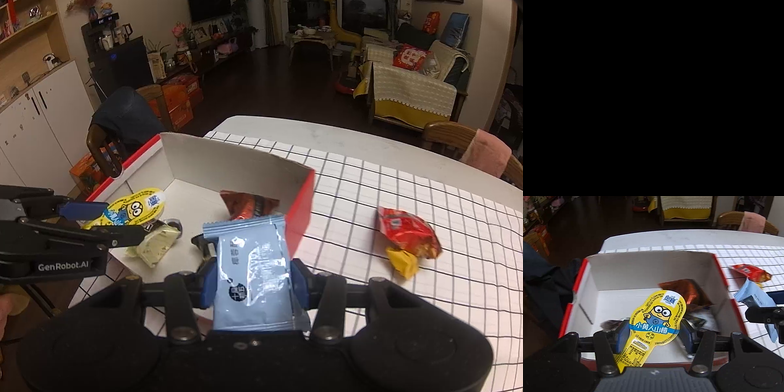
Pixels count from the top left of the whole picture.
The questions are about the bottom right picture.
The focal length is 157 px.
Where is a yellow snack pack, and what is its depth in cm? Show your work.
Position in the image: (656, 324)
Edges: (632, 313), (662, 345)
Size in the image = √((662 - 632)² + (345 - 313)²) = 44 px
Physical size ≈ 4.5 cm
Depth = focal length × physical size / size in the image = 157 × 4.5 / 44 = 16.1 cm
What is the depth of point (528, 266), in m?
0.534
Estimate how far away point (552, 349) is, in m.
0.070
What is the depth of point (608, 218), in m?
2.313
